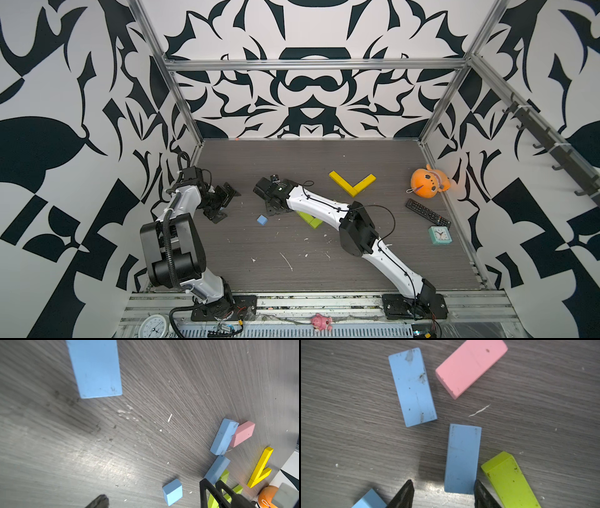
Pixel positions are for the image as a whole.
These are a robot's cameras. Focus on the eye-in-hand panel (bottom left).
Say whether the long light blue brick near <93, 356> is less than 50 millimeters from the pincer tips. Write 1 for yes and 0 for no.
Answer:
0
